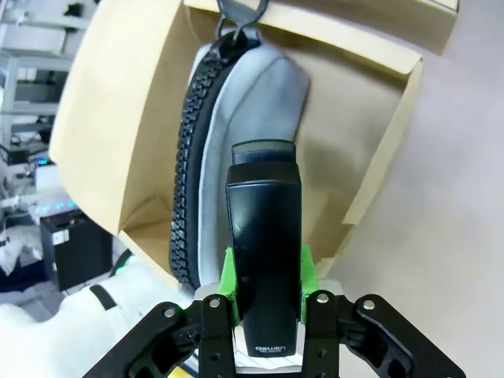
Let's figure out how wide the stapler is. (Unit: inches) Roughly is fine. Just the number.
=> 1
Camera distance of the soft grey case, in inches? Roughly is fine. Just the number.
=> 8
